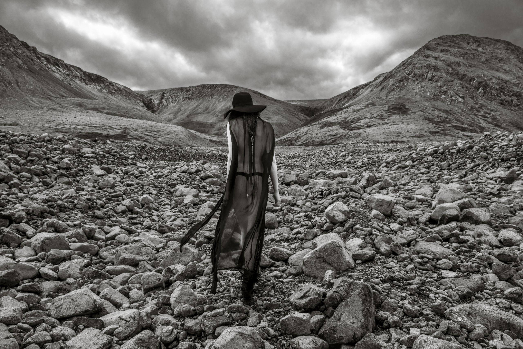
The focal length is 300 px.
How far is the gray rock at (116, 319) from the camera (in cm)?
284.6
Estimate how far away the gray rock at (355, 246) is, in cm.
404.7
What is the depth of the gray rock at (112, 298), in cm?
336.3
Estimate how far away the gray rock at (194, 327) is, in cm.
271.5
